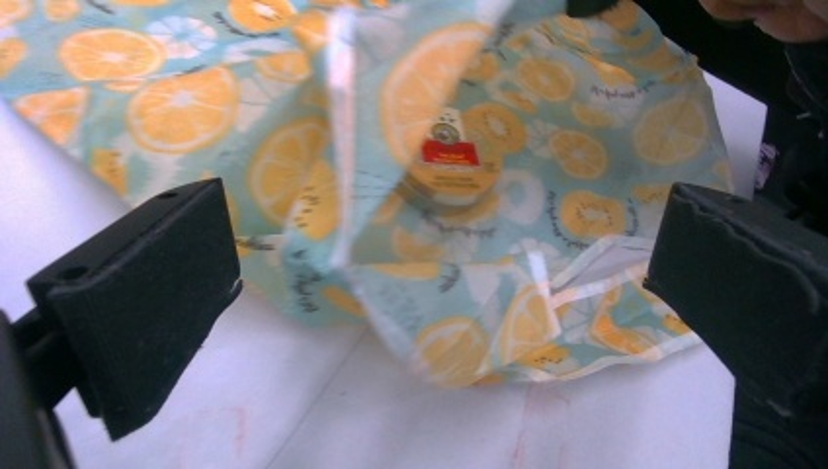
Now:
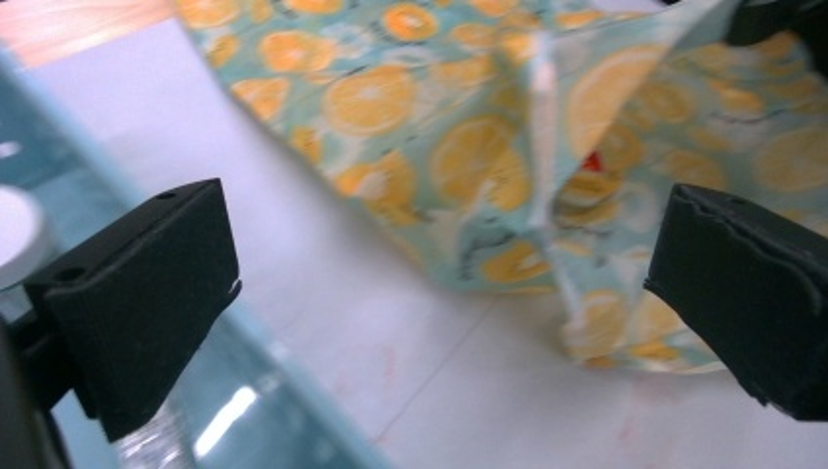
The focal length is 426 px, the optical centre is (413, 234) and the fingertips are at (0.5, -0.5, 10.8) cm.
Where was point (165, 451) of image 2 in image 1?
out of view
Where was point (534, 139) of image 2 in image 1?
[336, 149]
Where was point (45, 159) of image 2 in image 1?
out of view
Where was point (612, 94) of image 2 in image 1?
[434, 84]
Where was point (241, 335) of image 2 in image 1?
out of view
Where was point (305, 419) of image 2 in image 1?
out of view
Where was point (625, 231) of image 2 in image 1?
[511, 225]
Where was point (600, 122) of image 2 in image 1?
[423, 119]
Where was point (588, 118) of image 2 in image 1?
[408, 115]
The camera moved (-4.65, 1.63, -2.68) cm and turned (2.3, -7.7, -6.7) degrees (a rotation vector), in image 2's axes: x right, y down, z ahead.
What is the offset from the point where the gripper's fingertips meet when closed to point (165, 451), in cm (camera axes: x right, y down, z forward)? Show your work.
Match in image 1: out of view, so can't triangulate
Depth ~ 16.1 cm
Right of the camera ~ -9.5 cm
Down from the camera ~ 8.3 cm
Offset = (right, down, depth) - fingertips = (-9.5, 8.3, 16.1) - (0.5, -0.5, 10.8) = (-10.0, 8.8, 5.3) cm
Between the fingers? no
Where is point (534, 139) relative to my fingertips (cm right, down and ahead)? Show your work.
Match in image 1: (336, 149)
Lens distortion: small
With the camera's turn undone = (336, 149) rotated by (-2.3, 7.7, 6.7) degrees = (403, 163)
Disparity in x = 403 - 534 = -131 px
Pixels from centre = 403 - 413 = -10 px
Depth = (focal length * move right - pixels from centre * move ahead) / disparity = (426 * (-4.65) - (-10) * (-2.68)) / (-131) = (-1980.9 - 26.8) / (-131) = -2007.7 / (-131) = 15.3 cm
Right of the camera = (x - centre x) * depth / focal length = (534 - 413) * 15.3 / 426 = 4.3 cm
Down from the camera = (y - centre y) * depth / focal length = (139 - 234) * 15.3 / 426 = -3.4 cm
Offset = (right, down, depth) - fingertips = (4.3, -3.4, 15.3) - (0.5, -0.5, 10.8) = (3.8, -2.9, 4.5) cm
Between the fingers? no
